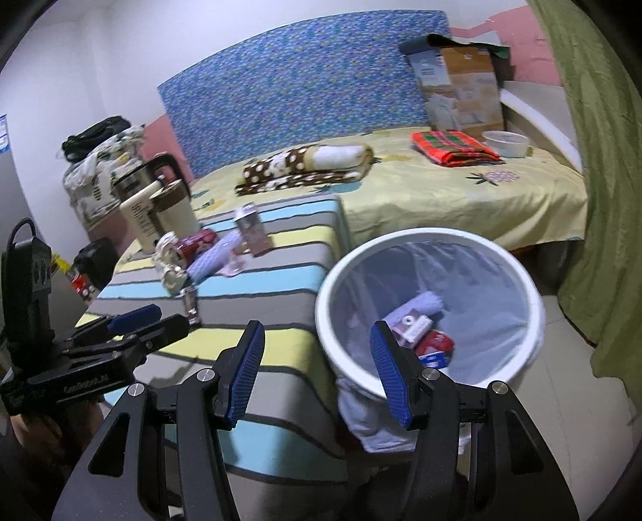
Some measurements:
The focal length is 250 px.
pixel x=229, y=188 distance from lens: 1068 millimeters
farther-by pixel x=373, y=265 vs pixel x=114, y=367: 236 millimeters
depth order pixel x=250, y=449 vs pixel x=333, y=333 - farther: Pixel x=333, y=333
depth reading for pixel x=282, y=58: 1071 millimeters
